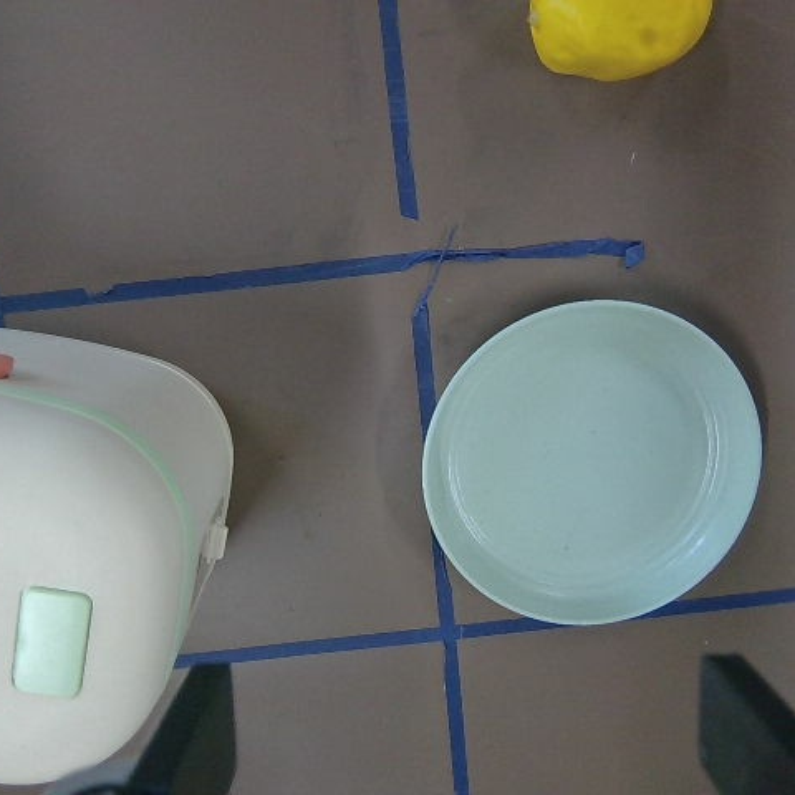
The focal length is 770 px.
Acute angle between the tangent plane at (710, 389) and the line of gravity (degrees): 69 deg
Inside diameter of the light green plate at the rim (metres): 0.19 m
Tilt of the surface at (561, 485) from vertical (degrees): 89 deg
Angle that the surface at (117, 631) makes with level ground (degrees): 19 deg
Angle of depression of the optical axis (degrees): 76 deg
